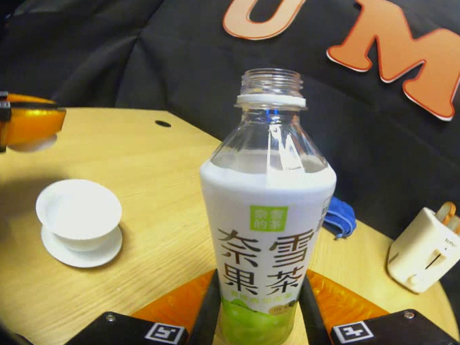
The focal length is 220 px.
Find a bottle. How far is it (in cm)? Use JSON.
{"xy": [268, 176], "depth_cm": 7.4}
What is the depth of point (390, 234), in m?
0.51
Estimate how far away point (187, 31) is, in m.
0.54
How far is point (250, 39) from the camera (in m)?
0.51
